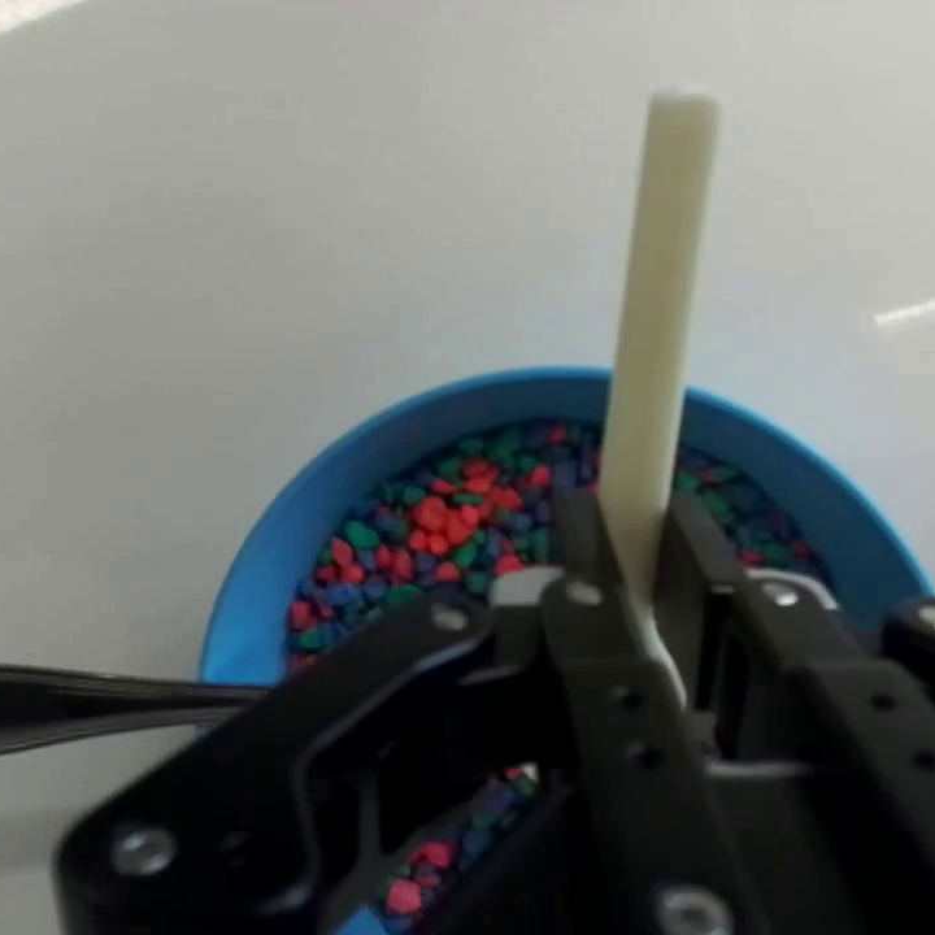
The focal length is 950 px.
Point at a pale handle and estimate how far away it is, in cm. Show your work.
Position in the image: (660, 274)
Edges: (610, 384), (685, 389)
Size in the image = sqrt((685 - 610)^2 + (389 - 384)^2) = 75 px
Actual size: about 1.2 cm
Depth = focal length * actual size / size in the image = 950 * 1.2 / 75 = 15.2 cm
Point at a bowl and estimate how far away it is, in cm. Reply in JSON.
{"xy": [339, 485], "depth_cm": 23.0}
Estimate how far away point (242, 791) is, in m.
0.090
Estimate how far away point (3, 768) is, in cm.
31.7
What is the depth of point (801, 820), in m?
0.090
